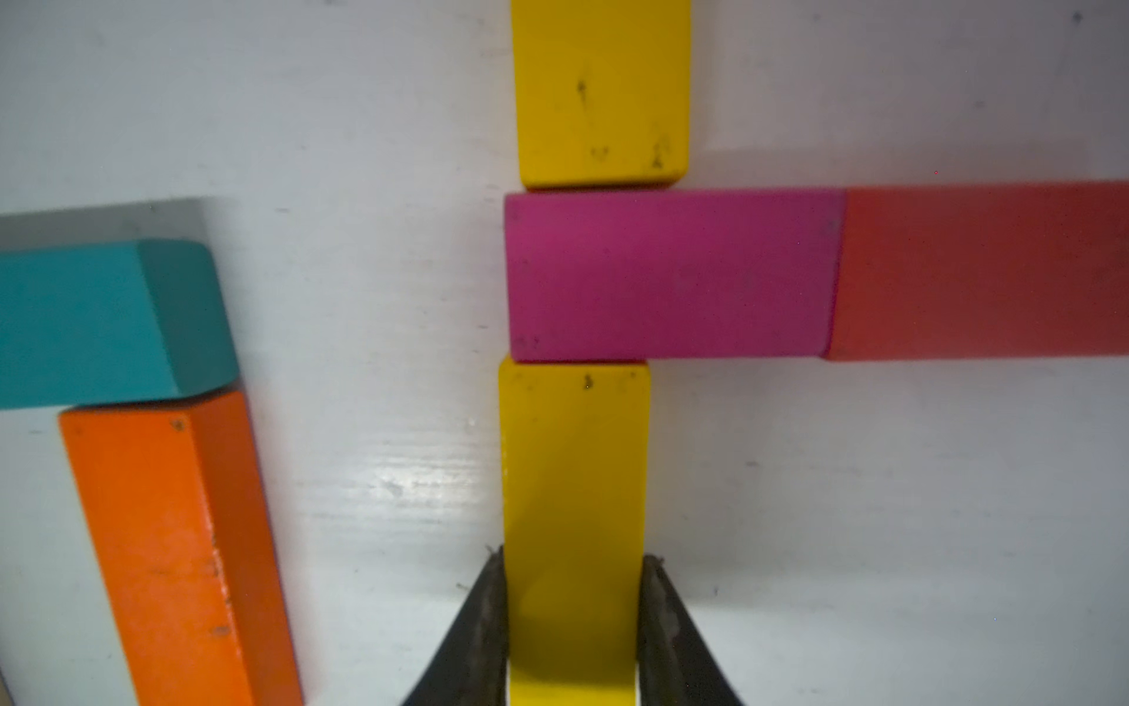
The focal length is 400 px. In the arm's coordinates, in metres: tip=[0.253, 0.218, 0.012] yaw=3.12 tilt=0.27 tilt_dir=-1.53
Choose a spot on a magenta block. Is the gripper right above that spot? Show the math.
Magenta block: pixel (641, 275)
Where the gripper would land: (583, 581)
Gap right in the image ≈ 0.010 m
Gap up in the image ≈ 0.067 m
Image right, in the arm's axes = (cos(yaw), sin(yaw)) = (cos(3.12), sin(3.12)) = (-1.000, 0.022)
Image up, in the arm's axes = (-sin(yaw), cos(yaw)) = (-0.022, -1.000)
Move = gap right · image right + gap up · image up = 0.010 · (-1.000, 0.022) + 0.067 · (-0.022, -1.000) = (-0.011, -0.067) m
Target = tip + move = (0.253, 0.218) + (-0.011, -0.067) = (0.242, 0.151) m
Distance to move = √((-0.011)² + (-0.067)²) = 0.068 m
Lined up (within 0.02 m)? 0.068 ≥ 0.02, so no
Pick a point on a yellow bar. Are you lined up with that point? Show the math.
Yellow bar: pixel (574, 410)
Where the gripper would land: (583, 581)
Gap right in the image ≈ -0.002 m
Gap up in the image ≈ 0.043 m
Image right, in the arm's axes = (cos(yaw), sin(yaw)) = (cos(3.12), sin(3.12)) = (-1.000, 0.022)
Image up, in the arm's axes = (-sin(yaw), cos(yaw)) = (-0.022, -1.000)
Move = gap right · image right + gap up · image up = -0.002 · (-1.000, 0.022) + 0.043 · (-0.022, -1.000) = (0.001, -0.043) m
Target = tip + move = (0.253, 0.218) + (0.001, -0.043) = (0.254, 0.175) m
Distance to move = √(0.001² + (-0.043)²) = 0.043 m
Lined up (within 0.02 m)? 0.043 ≥ 0.02, so no
